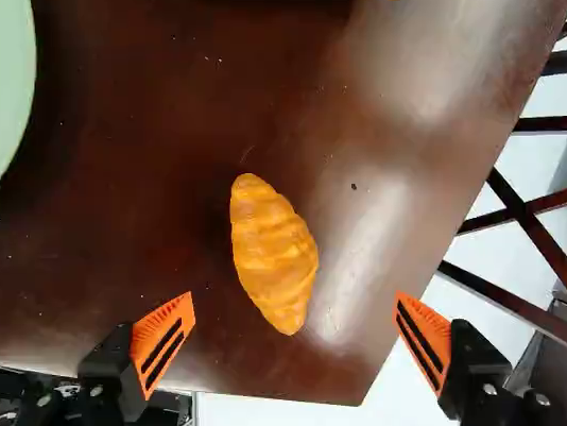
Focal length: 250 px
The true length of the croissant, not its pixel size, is 5.0 inches.
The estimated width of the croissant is 2.6 inches.
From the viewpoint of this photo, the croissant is 7.3 inches away.
